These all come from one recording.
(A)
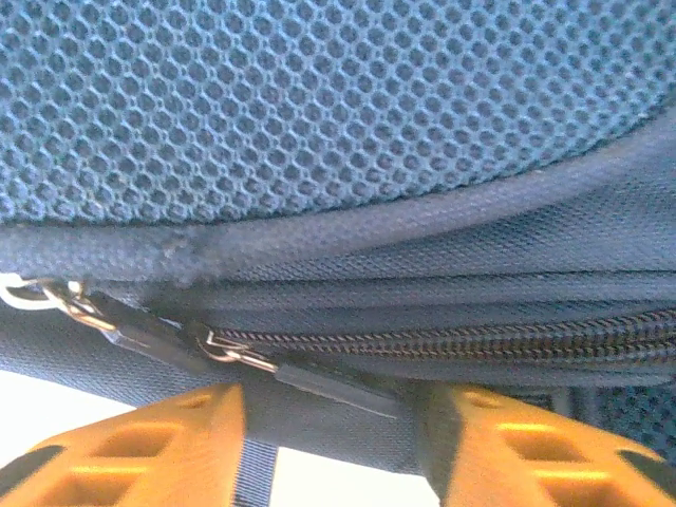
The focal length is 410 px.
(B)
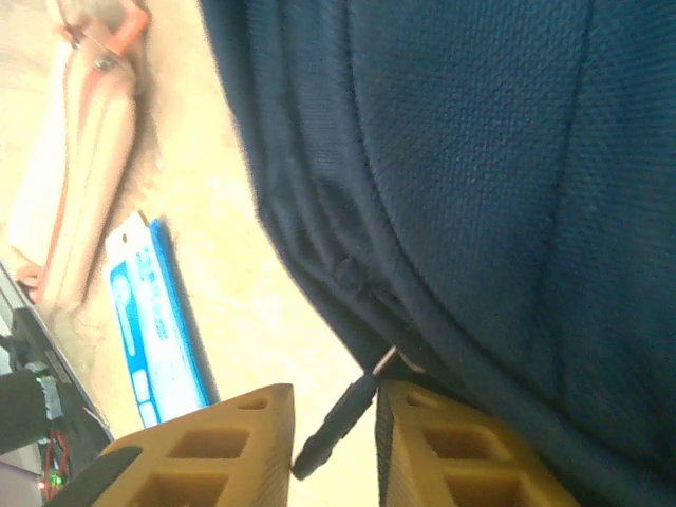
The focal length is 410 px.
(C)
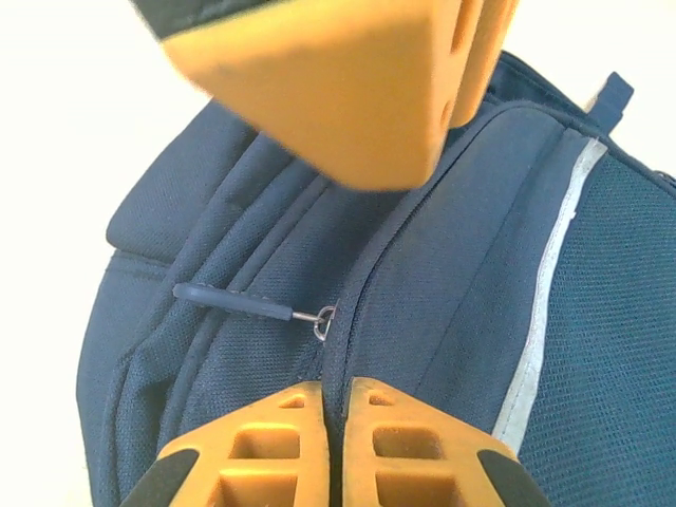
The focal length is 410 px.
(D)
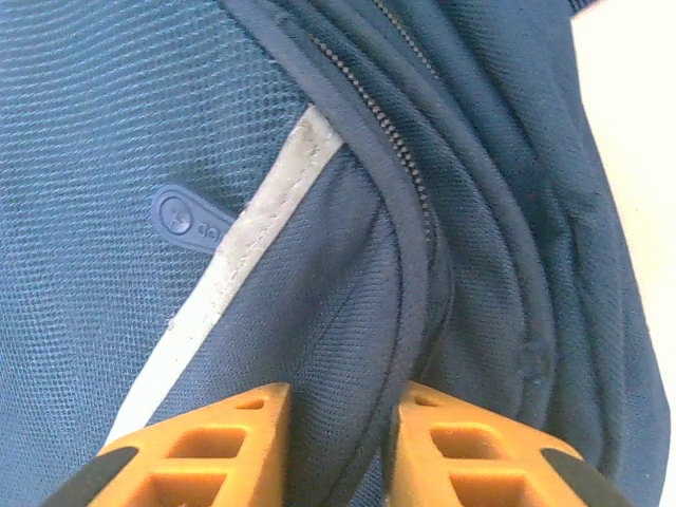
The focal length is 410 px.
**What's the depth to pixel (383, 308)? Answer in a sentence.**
Seen from the camera, pixel (383, 308) lies at a depth of 84mm.

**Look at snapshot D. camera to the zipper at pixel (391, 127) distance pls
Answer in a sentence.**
From where the picture was taken, the zipper at pixel (391, 127) is about 90mm away.

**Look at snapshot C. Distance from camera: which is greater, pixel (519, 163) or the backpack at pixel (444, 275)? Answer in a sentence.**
Of pixel (519, 163) and the backpack at pixel (444, 275), the one with the larger depth is pixel (519, 163).

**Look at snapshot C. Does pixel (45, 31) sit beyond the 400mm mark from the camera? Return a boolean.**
false

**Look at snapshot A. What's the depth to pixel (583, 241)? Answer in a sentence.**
The distance between the lens and pixel (583, 241) is 77mm.

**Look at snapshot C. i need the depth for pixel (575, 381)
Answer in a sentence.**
The camera sees pixel (575, 381) at a depth of 129mm.

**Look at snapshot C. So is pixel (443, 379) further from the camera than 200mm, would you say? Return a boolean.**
false

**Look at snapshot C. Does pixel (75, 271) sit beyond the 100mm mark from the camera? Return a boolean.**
true

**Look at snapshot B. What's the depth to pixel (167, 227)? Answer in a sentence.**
The range from the camera to pixel (167, 227) is 239mm.

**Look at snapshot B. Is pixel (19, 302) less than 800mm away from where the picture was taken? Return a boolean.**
true

